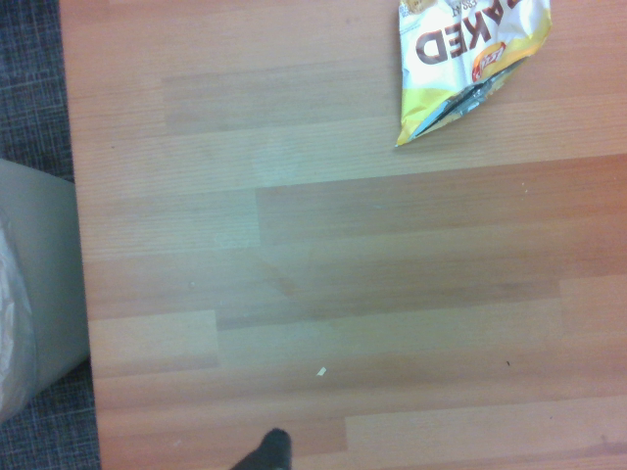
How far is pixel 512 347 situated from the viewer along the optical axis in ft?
1.45

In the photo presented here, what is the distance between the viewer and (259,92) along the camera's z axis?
440 millimetres

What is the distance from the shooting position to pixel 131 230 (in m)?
0.44

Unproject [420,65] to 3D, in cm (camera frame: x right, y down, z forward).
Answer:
(7.4, -11.5, 41.8)

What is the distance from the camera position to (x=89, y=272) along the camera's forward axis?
1.462 feet

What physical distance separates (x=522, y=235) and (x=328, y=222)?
143 mm

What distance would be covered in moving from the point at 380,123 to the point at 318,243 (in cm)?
10.0

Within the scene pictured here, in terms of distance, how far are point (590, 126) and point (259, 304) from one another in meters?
0.28

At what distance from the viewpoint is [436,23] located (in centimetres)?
41.5

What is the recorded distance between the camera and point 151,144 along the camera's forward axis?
44.2 cm

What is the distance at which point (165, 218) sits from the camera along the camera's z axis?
1.453 feet

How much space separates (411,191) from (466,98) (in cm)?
7.6

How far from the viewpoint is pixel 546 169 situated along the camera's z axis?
0.44 meters

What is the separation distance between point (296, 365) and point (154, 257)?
0.437 ft

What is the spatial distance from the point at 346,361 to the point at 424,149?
0.553ft

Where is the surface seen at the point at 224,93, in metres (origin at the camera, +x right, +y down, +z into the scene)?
(-0.067, -0.101, 0.441)

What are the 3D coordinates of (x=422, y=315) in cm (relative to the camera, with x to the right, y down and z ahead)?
(8.0, 6.4, 44.2)

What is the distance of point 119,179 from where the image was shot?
17.44 inches
